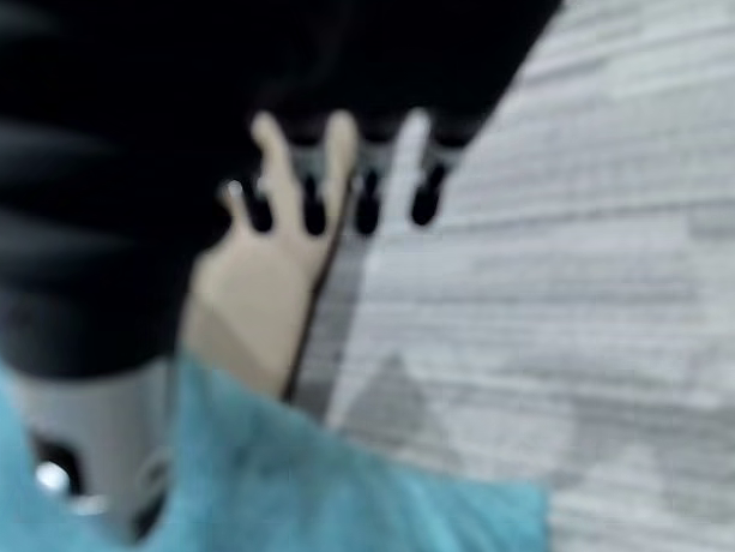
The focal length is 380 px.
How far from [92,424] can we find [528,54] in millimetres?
125

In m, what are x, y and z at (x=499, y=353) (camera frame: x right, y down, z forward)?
(0.143, 0.085, 0.418)

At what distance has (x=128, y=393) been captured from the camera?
0.088 metres

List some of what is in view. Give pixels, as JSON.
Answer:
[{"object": "cushion", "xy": [342, 489]}]

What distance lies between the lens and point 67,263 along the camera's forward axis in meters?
0.058

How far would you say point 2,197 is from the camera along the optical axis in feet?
0.173

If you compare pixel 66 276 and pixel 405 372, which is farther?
pixel 405 372

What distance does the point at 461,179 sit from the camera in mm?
533

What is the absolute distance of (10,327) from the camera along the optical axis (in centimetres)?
6.6

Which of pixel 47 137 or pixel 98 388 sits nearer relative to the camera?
pixel 47 137

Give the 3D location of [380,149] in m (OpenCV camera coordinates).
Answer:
(0.004, -0.040, 0.122)

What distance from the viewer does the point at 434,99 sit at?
0.274ft

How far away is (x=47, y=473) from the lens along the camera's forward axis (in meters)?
0.089

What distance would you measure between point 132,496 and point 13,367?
4.6 cm

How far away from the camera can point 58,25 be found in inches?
1.76

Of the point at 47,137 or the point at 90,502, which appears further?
the point at 90,502

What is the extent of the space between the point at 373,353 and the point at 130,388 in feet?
1.405
